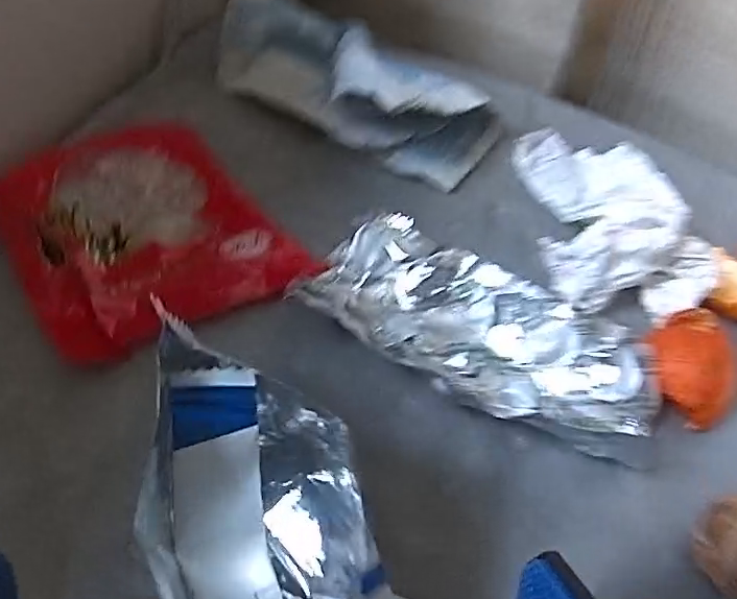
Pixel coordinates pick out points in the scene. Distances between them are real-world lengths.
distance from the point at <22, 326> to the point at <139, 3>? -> 0.197 metres
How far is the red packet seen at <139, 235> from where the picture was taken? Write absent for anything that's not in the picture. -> 0.200 metres
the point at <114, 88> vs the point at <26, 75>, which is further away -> the point at <114, 88>
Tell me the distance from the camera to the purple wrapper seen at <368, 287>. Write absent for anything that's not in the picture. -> absent
